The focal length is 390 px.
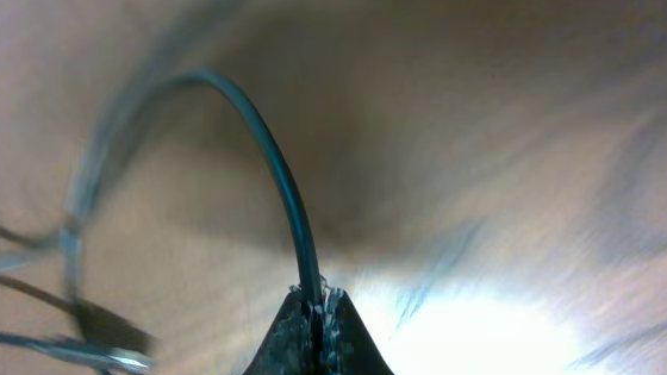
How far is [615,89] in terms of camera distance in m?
0.165

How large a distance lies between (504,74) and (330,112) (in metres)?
0.078

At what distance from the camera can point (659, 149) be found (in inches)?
6.33

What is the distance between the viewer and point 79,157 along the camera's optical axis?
0.663 ft

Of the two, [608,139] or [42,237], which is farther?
[42,237]

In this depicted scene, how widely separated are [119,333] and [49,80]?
0.147 m

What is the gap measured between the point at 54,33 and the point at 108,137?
74 millimetres

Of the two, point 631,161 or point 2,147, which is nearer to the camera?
point 631,161

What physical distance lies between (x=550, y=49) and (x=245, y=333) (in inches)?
7.33

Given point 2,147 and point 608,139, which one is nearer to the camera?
point 608,139

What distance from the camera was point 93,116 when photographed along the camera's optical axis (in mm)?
203

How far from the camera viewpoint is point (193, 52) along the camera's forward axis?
19.7 centimetres

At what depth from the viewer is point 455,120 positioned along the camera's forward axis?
0.174 meters

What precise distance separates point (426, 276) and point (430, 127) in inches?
2.58

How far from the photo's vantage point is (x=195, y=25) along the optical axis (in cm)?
19.8

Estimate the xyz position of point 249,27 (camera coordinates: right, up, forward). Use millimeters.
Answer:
(-42, 80, 193)

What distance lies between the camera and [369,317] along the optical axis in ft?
0.564

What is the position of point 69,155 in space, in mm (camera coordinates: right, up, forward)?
(-145, 18, 203)

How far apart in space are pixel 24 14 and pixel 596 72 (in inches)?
11.82

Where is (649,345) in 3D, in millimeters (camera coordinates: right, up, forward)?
(124, -62, 157)

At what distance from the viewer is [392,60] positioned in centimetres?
18.0
